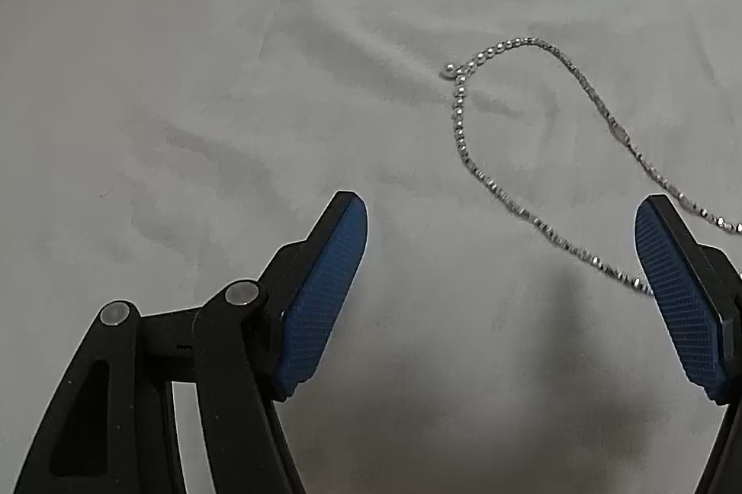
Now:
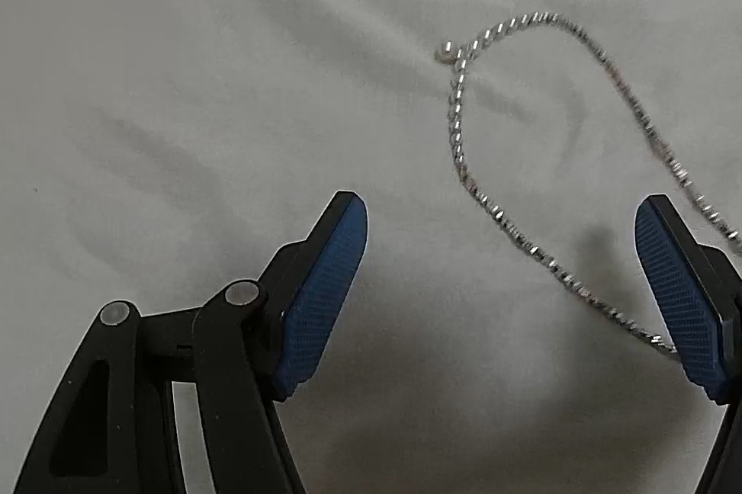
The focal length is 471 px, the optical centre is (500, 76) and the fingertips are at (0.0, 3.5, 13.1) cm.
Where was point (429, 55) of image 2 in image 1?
[435, 74]
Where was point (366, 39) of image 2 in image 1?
[385, 64]
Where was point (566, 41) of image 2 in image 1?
[543, 57]
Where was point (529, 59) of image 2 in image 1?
[515, 72]
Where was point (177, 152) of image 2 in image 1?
[224, 159]
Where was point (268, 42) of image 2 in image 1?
[303, 69]
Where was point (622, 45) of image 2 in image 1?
[589, 56]
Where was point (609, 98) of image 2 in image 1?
[579, 97]
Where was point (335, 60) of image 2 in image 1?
[361, 83]
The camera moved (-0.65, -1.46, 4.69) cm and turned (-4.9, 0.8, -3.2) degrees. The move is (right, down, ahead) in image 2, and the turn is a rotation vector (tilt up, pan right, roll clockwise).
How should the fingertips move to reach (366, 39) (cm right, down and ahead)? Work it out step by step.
Match in image 1: (385, 64)
Lens distortion: small
With the camera's turn undone = (385, 64) rotated by (4.9, -0.8, 3.2) degrees = (379, 17)
Parallax in y = 17 − 39 = -22 px
Pixels from centre = 17 − 76 = -59 px
Depth = (focal length × move down − pixels from centre × move ahead) ÷ parallax = (471 × (-1.46) − (-59) × 4.69) ÷ (-22) = (-687.66 − (-276.71)) ÷ (-22) = -410.95 ÷ (-22) = 18.7 cm
Right of the camera ≈ -5.5 cm
Down from the camera ≈ -1.5 cm
Offset = (right, down, depth) − fingertips = (-5.5, -1.5, 18.7) − (0.0, 3.5, 13.1) = (-5.5, -5.0, 5.6) cm
Between the fingers? no
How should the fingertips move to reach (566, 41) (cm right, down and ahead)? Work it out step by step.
Match in image 1: (543, 57)
Lens distortion: small
With the camera's turn undone = (543, 57) rotated by (4.9, -0.8, 3.2) degrees = (539, 19)
Parallax in x = 539 − 566 = -27 px
Pixels from centre = 539 − 500 = 39 px
Depth = (focal length × move right − pixels from centre × move ahead) ÷ parallax = (471 × (-0.65) − 39 × 4.69) ÷ (-27) = (-306.15 − 182.91) ÷ (-27) = -489.06 ÷ (-27) = 18.1 cm
Right of the camera = (x − centre x) × depth ÷ focal length = (566 − 500) × 18.1 ÷ 471 = 2.5 cm
Down from the camera = (y − centre y) × depth ÷ focal length = (41 − 76) × 18.1 ÷ 471 = -1.3 cm
Offset = (right, down, depth) − fingertips = (2.5, -1.3, 18.1) − (0.0, 3.5, 13.1) = (2.5, -4.8, 5.0) cm
Between the fingers? no
